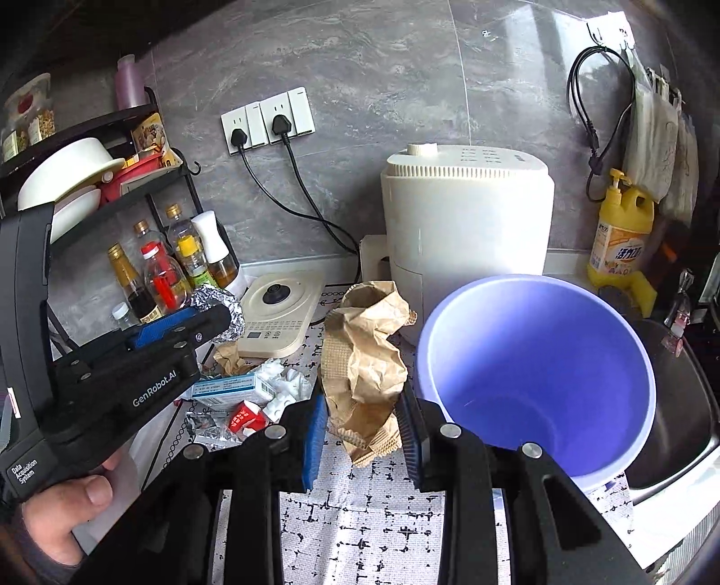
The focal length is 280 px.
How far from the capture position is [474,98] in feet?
1.054

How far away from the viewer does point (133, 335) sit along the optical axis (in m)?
0.139

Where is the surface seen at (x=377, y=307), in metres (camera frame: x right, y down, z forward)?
(0.007, -0.001, 0.114)

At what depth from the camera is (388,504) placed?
233 millimetres

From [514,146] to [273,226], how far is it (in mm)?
485

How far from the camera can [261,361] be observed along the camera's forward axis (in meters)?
0.421

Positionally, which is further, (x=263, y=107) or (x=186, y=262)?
(x=186, y=262)

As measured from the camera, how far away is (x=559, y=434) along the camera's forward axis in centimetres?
21.6

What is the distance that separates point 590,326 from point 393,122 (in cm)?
40.4

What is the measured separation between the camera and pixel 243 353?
0.416 metres

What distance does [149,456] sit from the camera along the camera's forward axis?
28.9 cm

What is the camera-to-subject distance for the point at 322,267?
562mm

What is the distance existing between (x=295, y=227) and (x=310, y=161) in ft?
0.461

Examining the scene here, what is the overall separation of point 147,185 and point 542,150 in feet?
2.288

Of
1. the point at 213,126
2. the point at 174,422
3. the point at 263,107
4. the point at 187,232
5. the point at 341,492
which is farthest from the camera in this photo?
the point at 187,232

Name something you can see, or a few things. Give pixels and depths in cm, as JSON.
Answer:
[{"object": "purple bucket", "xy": [531, 374], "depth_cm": 25.8}, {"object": "mat", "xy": [360, 518], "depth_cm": 22.5}]

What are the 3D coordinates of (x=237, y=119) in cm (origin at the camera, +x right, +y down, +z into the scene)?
(-22.3, -34.7, 38.3)

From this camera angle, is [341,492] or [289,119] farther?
[289,119]
